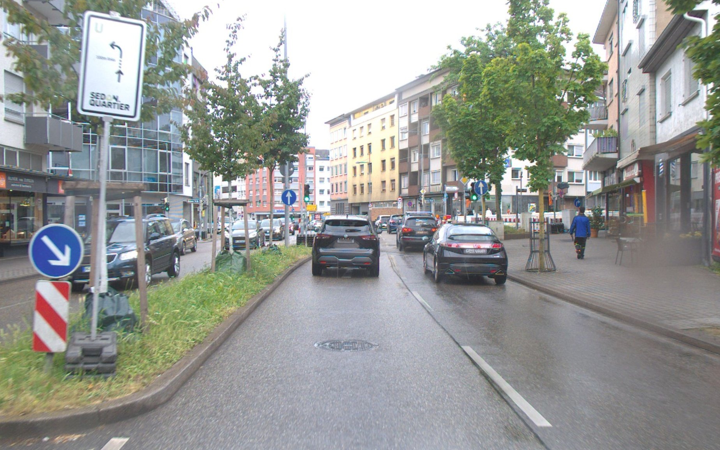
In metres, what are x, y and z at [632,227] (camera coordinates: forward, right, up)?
(33.49, 14.53, -0.13)

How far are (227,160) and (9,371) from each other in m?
8.60

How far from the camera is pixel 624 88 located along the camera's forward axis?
31.6 m

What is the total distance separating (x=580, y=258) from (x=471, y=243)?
8.28 meters

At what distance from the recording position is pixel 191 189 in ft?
186

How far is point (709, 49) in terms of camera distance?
803 cm

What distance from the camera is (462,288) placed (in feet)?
47.9

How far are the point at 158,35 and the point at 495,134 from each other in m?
21.0

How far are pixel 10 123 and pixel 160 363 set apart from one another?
75.9 ft

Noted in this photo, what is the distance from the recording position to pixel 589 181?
74050 mm

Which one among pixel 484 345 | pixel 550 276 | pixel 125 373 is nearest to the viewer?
pixel 125 373

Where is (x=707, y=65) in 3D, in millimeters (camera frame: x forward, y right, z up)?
(8117, 4510, 1978)

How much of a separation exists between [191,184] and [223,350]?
2023 inches

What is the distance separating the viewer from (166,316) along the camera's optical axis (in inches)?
273

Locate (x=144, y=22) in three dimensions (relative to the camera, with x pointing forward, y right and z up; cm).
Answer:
(545, -188, 168)

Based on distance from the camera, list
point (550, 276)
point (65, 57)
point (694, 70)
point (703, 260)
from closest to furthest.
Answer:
point (65, 57) → point (694, 70) → point (550, 276) → point (703, 260)

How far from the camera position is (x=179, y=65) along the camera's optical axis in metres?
6.68

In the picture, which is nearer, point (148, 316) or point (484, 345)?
point (148, 316)

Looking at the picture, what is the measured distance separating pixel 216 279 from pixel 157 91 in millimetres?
5813

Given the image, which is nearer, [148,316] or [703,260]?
[148,316]

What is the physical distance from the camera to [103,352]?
524 centimetres

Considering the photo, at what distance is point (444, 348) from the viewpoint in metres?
7.48

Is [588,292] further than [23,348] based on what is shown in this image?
Yes
